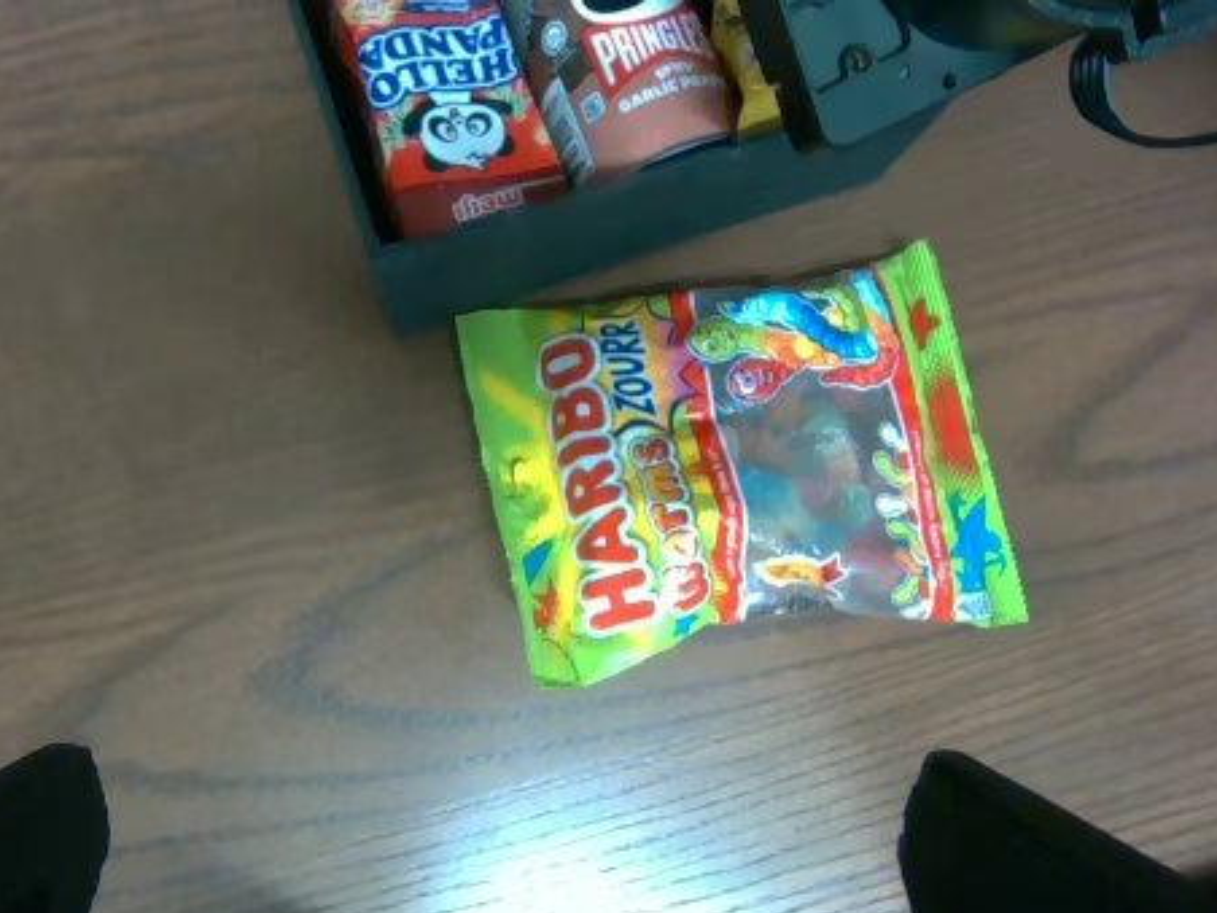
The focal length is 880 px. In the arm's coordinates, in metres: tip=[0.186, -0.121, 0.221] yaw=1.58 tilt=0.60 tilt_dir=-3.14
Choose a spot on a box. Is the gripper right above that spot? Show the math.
Box: pixel (464, 270)
Going straight down, the gripper lands at: (492, 664)
Error right in the picture ≈ -0.011 m
Error up in the picture ≈ 0.131 m
Picture right, in the arm's axes = (cos(yaw), sin(yaw)) = (cos(1.58), sin(1.58)) = (-0.009, 1.000)
Picture up, in the arm's axes = (-sin(yaw), cos(yaw)) = (-1.000, -0.009)
Move = error right · picture right + error up · picture up = -0.011 · (-0.009, 1.000) + 0.131 · (-1.000, -0.009) = (-0.131, -0.012) m
New position = tip + move = (0.186, -0.121) + (-0.131, -0.012) = (0.055, -0.133) m
Length of the move = √((-0.131)² + (-0.012)²) = 0.132 m
Lined up (within 0.02 m)? 0.132 ≥ 0.02, so no
